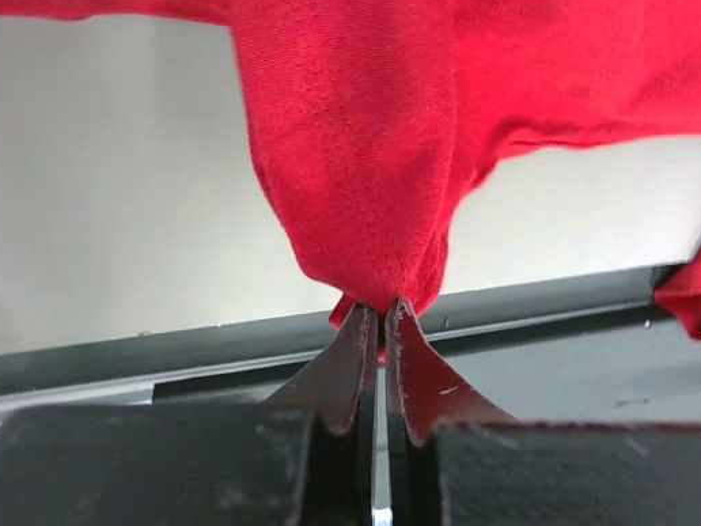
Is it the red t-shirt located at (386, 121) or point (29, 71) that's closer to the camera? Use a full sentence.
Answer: Depth-wise, of the red t-shirt located at (386, 121) and point (29, 71), the nearer is the red t-shirt located at (386, 121).
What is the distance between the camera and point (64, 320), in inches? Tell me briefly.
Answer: The distance from the camera to point (64, 320) is 9.3 in.
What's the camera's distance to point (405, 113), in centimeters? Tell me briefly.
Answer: Along the camera's viewing axis, point (405, 113) is 14.7 cm out.
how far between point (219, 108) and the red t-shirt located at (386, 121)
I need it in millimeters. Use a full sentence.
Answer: The distance separating point (219, 108) and the red t-shirt located at (386, 121) is roughly 84 mm.
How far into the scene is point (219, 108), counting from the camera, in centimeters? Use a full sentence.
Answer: From where the picture was taken, point (219, 108) is about 20.2 cm away.
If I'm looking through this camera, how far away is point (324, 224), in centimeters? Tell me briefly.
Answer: The z-distance from the camera to point (324, 224) is 14.2 cm.
